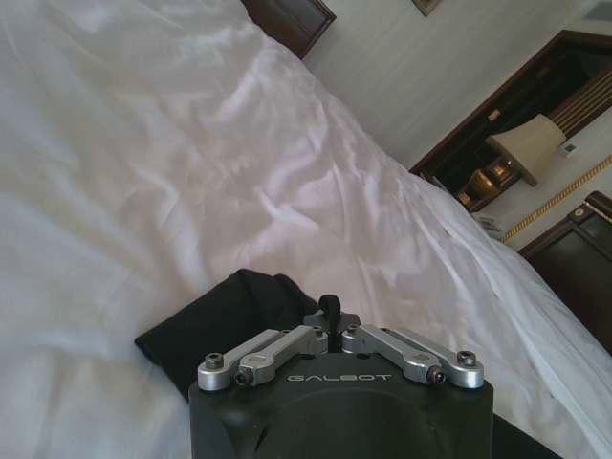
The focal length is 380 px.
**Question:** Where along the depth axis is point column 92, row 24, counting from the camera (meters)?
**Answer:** 0.36 m

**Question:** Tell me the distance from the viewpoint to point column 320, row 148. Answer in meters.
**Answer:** 0.69 m

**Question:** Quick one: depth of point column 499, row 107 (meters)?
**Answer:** 3.35 m

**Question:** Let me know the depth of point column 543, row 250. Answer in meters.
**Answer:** 2.12 m

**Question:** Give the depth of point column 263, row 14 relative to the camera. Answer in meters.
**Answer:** 2.60 m

